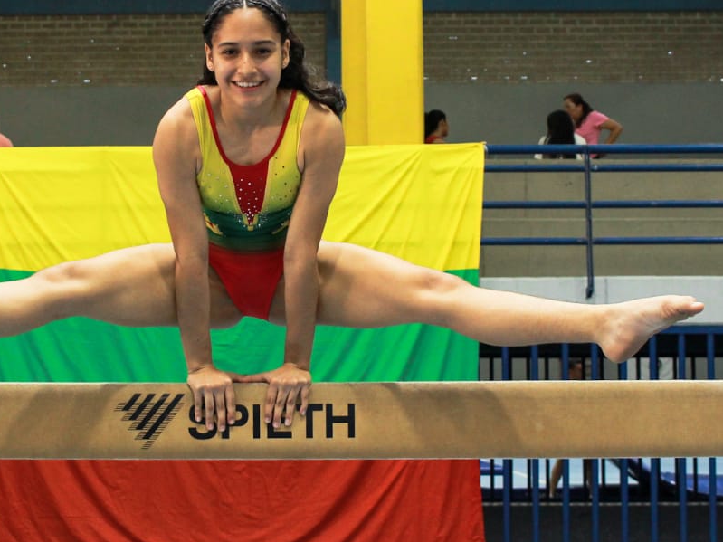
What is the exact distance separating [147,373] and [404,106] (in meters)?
2.58

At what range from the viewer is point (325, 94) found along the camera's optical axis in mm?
3048

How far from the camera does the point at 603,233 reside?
8.70 meters

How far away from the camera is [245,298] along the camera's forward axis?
324 centimetres

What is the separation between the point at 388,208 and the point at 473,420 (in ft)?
13.9

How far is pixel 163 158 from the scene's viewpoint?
9.43 ft

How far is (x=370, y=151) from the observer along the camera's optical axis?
7.04m

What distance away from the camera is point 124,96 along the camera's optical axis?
16.3 m

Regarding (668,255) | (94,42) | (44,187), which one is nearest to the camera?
(44,187)

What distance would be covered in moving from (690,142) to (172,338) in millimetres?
11162

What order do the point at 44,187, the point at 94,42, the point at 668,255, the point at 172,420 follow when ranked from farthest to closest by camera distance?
1. the point at 94,42
2. the point at 668,255
3. the point at 44,187
4. the point at 172,420

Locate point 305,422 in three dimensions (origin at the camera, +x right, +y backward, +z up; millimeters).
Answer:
(-141, -2901, -374)

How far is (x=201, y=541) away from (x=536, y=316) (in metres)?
4.70

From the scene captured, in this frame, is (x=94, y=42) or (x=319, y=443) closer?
(x=319, y=443)

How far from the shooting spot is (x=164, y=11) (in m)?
16.3

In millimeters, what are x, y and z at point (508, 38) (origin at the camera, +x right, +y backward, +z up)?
(2098, -16630, 3325)

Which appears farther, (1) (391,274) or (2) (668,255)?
(2) (668,255)

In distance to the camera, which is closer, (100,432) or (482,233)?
(100,432)

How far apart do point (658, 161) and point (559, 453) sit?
515 inches

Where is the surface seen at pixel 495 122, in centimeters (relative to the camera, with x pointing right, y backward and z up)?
(187, -1641, 209)

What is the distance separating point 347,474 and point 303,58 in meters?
4.42

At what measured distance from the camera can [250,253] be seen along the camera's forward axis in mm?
3128

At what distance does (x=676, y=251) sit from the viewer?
332 inches
